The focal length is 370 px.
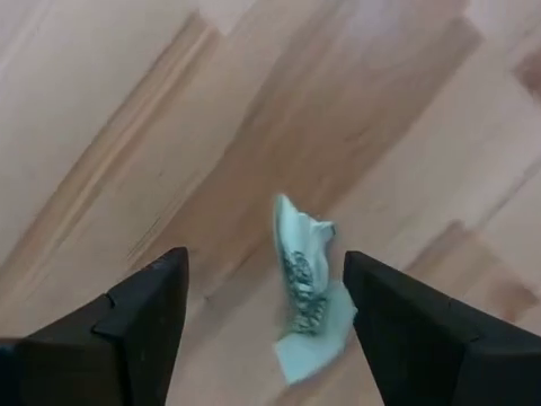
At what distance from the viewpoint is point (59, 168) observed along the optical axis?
0.109 meters

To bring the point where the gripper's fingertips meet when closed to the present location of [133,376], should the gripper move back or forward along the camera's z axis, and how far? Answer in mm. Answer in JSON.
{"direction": "back", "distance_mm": 47}

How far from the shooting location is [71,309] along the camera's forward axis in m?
0.120

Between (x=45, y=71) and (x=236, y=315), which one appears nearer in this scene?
(x=45, y=71)

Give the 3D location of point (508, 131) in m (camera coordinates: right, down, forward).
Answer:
(0.076, -0.023, 0.124)

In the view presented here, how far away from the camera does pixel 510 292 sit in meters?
0.138

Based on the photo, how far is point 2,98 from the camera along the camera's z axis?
10.3 centimetres

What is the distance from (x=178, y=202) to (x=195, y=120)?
27mm

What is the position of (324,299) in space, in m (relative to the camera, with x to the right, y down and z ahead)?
(0.018, 0.032, 0.123)

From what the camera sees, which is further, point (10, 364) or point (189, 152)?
point (189, 152)

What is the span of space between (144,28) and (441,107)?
0.094 metres

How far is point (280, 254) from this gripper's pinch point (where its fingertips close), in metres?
0.011

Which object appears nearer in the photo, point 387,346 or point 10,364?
point 10,364

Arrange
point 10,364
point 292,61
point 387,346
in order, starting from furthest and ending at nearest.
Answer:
point 292,61 > point 387,346 > point 10,364

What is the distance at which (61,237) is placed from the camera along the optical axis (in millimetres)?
114

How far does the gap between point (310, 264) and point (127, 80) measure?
8.0 centimetres

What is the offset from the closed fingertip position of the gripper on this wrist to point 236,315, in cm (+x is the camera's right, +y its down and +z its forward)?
(-1.3, 2.0, 1.8)

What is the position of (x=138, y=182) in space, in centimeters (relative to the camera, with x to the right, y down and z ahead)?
(-4.2, -0.7, 11.3)

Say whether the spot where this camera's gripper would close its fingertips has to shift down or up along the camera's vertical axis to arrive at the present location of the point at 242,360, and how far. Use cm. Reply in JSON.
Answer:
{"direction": "down", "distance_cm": 3.7}

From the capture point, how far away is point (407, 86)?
0.117 meters

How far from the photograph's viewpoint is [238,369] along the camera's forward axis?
132 millimetres

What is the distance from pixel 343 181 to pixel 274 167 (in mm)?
23

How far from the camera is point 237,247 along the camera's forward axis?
4.80 inches

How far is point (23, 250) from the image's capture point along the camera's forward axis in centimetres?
11.3

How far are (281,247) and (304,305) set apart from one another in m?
0.021

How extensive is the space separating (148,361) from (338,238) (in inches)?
2.98

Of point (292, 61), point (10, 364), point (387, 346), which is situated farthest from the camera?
point (292, 61)
